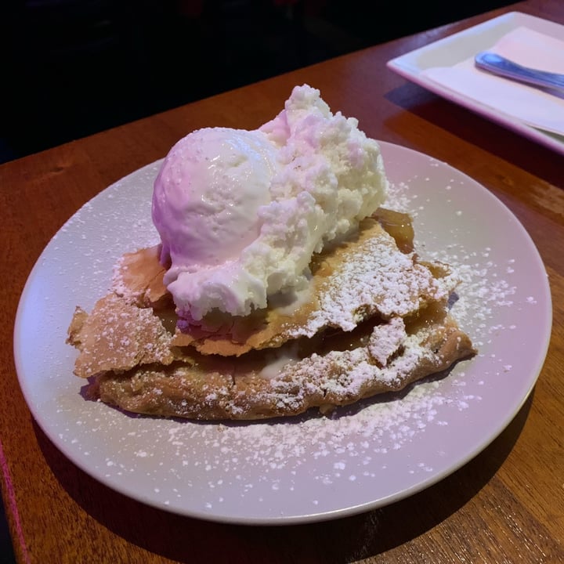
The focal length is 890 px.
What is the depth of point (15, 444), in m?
0.372
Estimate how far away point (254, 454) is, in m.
0.339
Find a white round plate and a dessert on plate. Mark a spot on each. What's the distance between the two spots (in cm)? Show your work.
White round plate: at (312, 440), depth ≈ 34.3 cm
Dessert on plate: at (271, 279), depth ≈ 36.4 cm
Difference in the image plane ≈ 6.4 cm
Depth difference = 36.4 − 34.3 = 2.1 cm
Total distance = √(difference in the image plane² + depth difference²) = √(6.4² + 2.1²) = 6.7 cm
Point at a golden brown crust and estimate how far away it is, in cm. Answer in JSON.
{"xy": [277, 342], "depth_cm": 35.8}
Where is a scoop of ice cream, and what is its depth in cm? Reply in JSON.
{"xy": [261, 204], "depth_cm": 37.8}
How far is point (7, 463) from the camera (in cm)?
36.5
